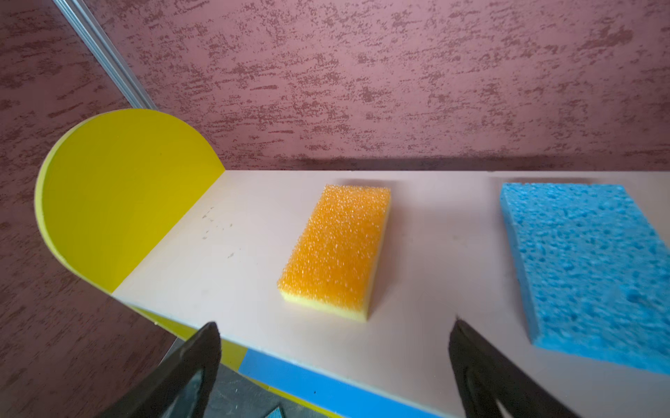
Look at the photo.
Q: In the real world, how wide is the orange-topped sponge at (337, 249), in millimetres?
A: About 72 millimetres
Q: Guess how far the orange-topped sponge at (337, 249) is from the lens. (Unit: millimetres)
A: About 192 millimetres
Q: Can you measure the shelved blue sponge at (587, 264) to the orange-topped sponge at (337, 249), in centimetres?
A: About 16.0 centimetres
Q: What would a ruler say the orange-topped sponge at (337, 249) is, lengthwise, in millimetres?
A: About 116 millimetres
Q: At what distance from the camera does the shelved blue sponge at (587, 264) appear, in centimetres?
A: About 14.5 centimetres
